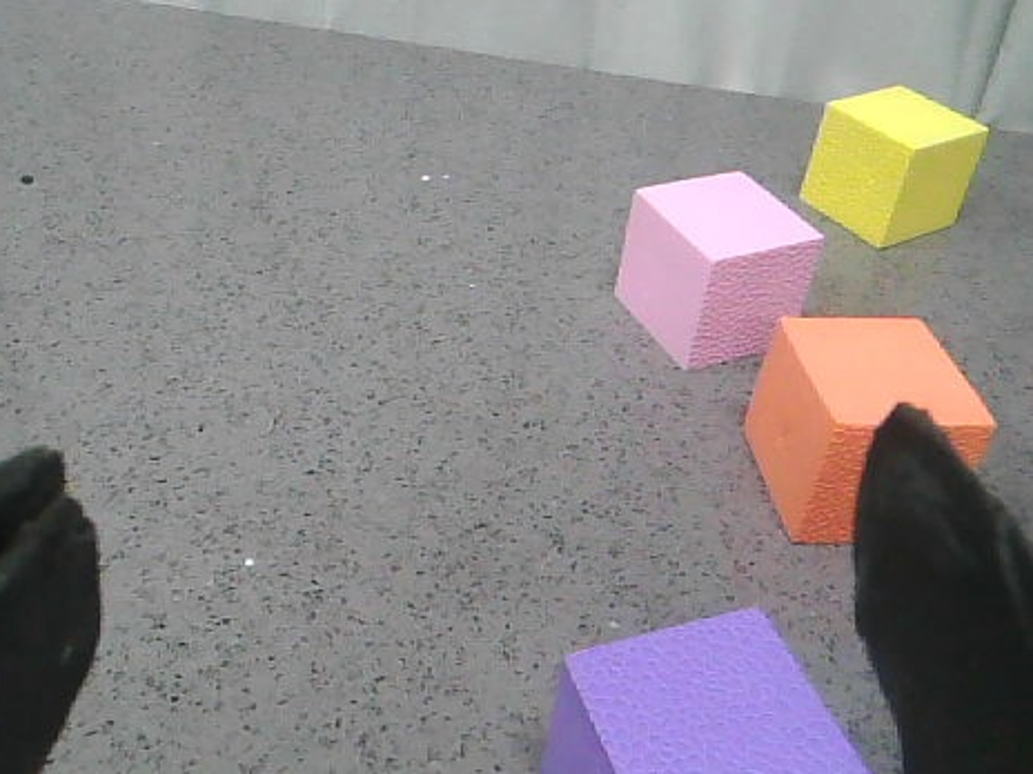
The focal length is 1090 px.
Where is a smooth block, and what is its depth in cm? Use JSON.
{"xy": [700, 768], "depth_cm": 26.2}
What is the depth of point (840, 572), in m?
0.396
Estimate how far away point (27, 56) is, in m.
0.672
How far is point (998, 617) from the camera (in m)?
0.082
